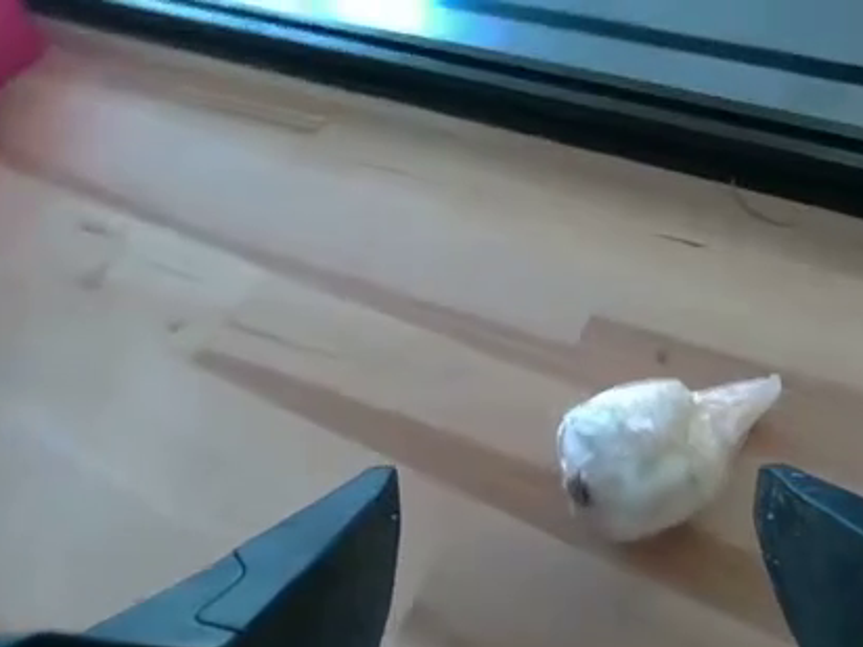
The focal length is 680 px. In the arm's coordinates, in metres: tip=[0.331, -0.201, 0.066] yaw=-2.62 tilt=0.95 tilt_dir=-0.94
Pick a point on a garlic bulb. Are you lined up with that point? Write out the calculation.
Garlic bulb: at (650, 455)
Going straight down, the gripper lands at: (611, 612)
Offset right in the picture ~ 0.012 m
Offset up in the picture ~ 0.025 m
Picture right, in the arm's axes = (cos(yaw), sin(yaw)) = (cos(-2.62), sin(-2.62)) = (-0.867, -0.498)
Picture up, in the arm's axes = (-sin(yaw), cos(yaw)) = (0.498, -0.867)
Move = offset right * picture right + offset up * picture up = 0.012 * (-0.867, -0.498) + 0.025 * (0.498, -0.867) = (0.002, -0.028) m
New position = tip + move = (0.331, -0.201) + (0.002, -0.028) = (0.333, -0.229) m
Length of the move = sqrt(0.002**2 + (-0.028)**2) = 0.028 m
Lined up (within 0.02 m)? 0.028 >= 0.02, so no
